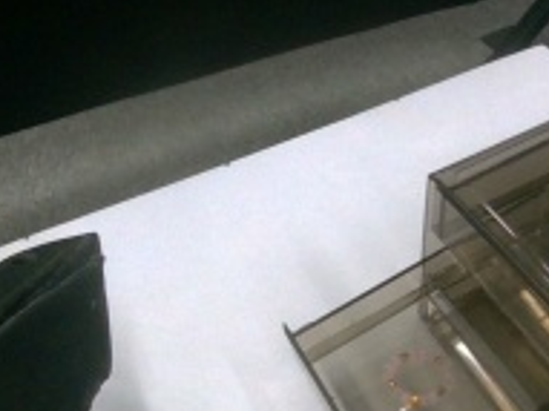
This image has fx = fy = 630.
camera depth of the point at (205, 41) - 1311 millimeters
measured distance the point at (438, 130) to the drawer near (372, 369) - 178 millimeters
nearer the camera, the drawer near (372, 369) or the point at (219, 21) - The drawer near (372, 369)
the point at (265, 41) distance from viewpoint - 1352 millimeters
